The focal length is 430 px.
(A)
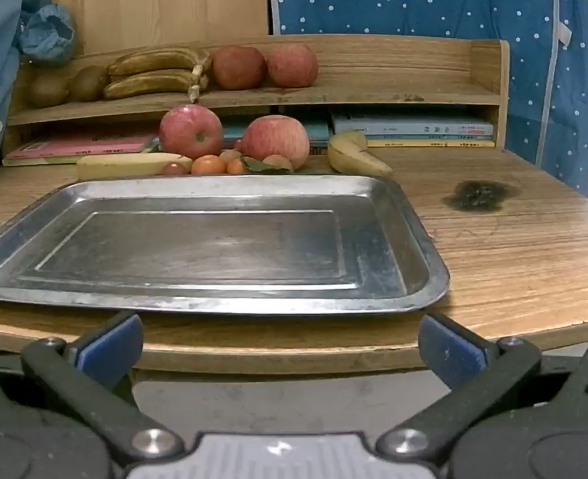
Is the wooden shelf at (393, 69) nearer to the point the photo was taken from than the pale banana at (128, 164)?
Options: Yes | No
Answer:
No
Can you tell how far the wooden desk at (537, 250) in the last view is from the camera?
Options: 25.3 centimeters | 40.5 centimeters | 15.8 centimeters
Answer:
25.3 centimeters
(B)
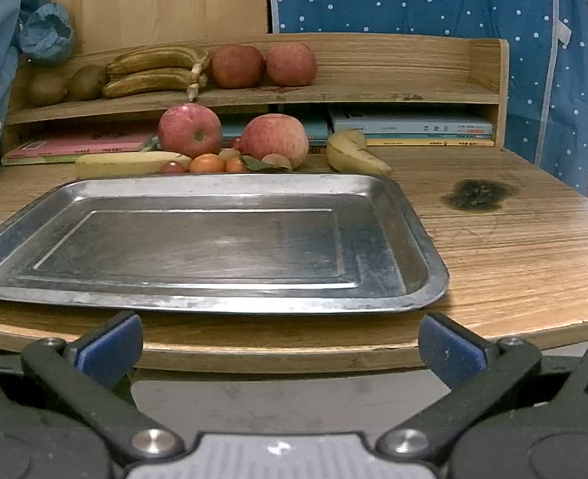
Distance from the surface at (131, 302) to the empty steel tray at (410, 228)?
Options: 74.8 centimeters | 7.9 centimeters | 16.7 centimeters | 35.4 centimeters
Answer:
16.7 centimeters
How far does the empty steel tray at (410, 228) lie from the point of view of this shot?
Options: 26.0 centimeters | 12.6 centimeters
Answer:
26.0 centimeters
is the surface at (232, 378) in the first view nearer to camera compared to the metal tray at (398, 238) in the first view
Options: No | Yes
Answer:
Yes
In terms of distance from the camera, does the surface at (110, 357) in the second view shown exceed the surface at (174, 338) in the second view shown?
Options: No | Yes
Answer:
No
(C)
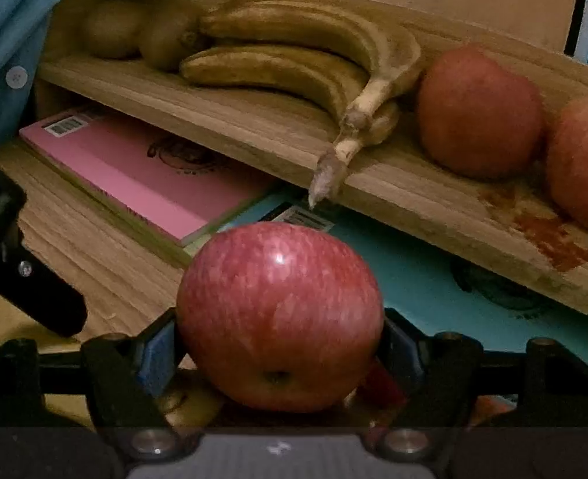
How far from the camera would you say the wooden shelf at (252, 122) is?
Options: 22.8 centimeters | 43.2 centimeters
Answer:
22.8 centimeters
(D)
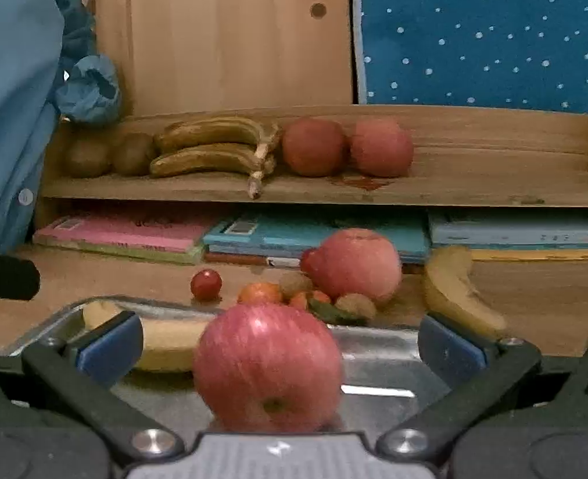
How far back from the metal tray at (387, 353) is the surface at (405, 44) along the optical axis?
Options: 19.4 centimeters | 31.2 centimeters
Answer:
19.4 centimeters
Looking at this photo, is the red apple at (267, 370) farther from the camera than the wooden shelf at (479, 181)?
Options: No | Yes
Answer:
No
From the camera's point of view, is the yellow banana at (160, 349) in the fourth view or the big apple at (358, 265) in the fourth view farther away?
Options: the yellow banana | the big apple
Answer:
the big apple
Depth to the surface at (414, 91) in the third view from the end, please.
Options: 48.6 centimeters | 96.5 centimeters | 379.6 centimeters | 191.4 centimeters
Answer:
48.6 centimeters
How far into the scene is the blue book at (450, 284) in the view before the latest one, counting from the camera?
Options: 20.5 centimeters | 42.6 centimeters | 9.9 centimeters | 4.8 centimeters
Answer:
20.5 centimeters
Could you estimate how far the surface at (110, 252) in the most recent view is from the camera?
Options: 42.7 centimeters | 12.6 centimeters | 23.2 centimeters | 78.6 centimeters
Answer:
42.7 centimeters
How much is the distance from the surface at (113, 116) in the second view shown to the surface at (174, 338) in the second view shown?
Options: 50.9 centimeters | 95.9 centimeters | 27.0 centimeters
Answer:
50.9 centimeters
